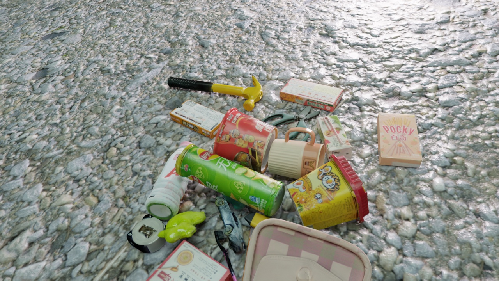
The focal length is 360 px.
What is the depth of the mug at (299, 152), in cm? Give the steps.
Edges: (268, 153), (325, 152)
True size ≈ 12.1 cm
Size in the image = sqrt((325 - 268)^2 + (153 - 152)^2) = 57 px
Distance = focal length * true size / size in the image = 360 * 12.1 / 57 = 76.4 cm
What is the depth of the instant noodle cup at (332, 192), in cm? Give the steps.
Edges: (331, 154), (363, 221)
True size ≈ 14.0 cm
Size in the image = sqrt((363 - 331)^2 + (221 - 154)^2) = 74 px
Distance = focal length * true size / size in the image = 360 * 14.0 / 74 = 68.1 cm
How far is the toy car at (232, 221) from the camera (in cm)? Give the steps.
Edges: (222, 196), (233, 251)
True size ≈ 10.6 cm
Size in the image = sqrt((233 - 222)^2 + (251 - 196)^2) = 56 px
Distance = focal length * true size / size in the image = 360 * 10.6 / 56 = 68.1 cm
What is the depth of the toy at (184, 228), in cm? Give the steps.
Edges: (157, 235), (205, 213)
True size ≈ 10.0 cm
Size in the image = sqrt((205 - 157)^2 + (235 - 213)^2) = 53 px
Distance = focal length * true size / size in the image = 360 * 10.0 / 53 = 67.9 cm
